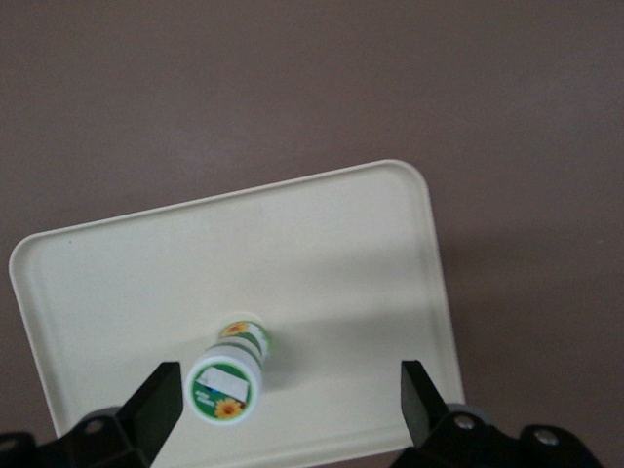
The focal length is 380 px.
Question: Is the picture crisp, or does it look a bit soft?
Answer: It looks a bit soft and slightly blurry.

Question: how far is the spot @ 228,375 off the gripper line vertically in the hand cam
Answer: down 5.3 centimetres

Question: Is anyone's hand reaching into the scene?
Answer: No, there is no hand in view.

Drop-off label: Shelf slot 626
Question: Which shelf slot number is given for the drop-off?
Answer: The drop-off is shelf slot 626.

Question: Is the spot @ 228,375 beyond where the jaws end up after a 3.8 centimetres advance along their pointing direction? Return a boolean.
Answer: true

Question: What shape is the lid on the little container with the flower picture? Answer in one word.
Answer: Round

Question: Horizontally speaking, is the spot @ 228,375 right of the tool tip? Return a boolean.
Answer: false

